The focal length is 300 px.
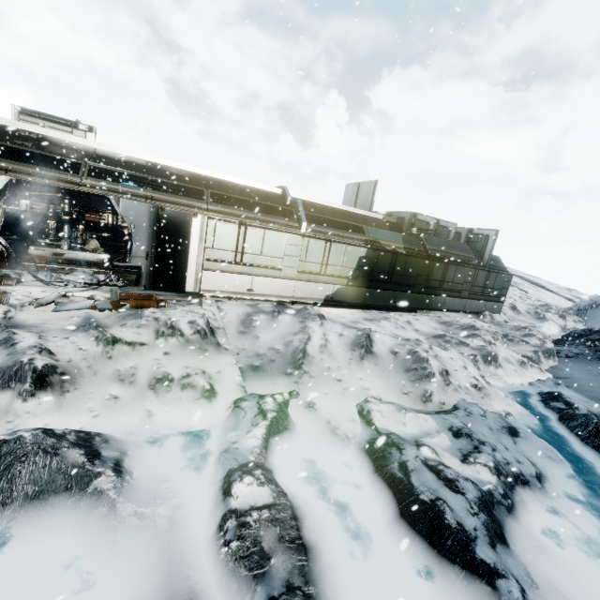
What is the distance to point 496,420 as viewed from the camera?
747 cm

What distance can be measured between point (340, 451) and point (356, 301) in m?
8.57

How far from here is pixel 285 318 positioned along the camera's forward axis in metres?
9.77

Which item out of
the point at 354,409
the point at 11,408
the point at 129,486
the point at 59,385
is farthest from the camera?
the point at 354,409

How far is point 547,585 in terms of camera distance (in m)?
3.89

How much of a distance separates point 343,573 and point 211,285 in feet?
28.8

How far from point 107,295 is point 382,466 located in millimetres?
8298

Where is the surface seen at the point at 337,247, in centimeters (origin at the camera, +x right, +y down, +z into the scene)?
(158, -220, 1247)

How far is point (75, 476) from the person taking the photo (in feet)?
13.0

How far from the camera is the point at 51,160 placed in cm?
1217

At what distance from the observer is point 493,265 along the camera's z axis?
1795 centimetres

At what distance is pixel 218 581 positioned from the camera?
3354 millimetres

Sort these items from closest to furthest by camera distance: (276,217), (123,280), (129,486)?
(129,486)
(123,280)
(276,217)

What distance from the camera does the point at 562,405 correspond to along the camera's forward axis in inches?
359

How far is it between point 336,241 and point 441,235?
28.2 feet

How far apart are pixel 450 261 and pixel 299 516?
15.1 meters

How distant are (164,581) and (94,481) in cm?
164

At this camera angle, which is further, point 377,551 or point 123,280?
point 123,280

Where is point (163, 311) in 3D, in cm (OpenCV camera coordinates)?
(-366, 31, 805)

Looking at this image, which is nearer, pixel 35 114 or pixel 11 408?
pixel 11 408

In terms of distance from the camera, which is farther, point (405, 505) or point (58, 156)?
point (58, 156)

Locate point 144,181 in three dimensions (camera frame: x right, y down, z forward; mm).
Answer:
(-7087, -5417, 13703)

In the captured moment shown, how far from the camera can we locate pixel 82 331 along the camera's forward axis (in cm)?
630
